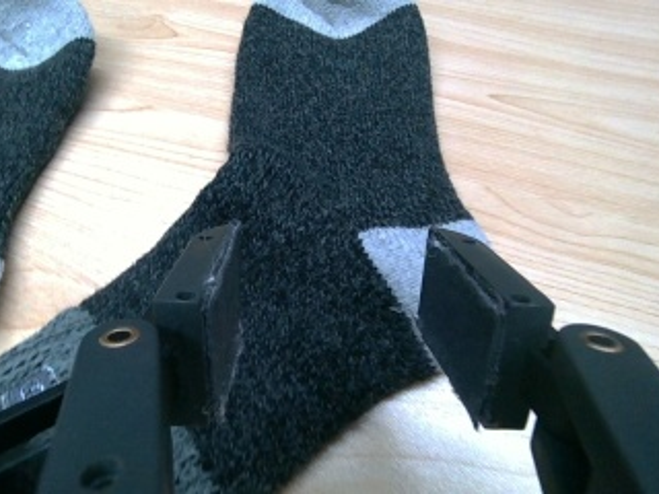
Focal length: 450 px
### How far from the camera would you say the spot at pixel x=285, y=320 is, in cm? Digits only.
13.7

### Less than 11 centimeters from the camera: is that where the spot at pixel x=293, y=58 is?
No

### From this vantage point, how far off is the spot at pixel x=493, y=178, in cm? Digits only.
19.2

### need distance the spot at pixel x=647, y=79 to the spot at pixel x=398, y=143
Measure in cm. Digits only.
14.6

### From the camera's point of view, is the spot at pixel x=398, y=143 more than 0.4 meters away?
No

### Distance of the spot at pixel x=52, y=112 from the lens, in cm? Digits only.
18.9

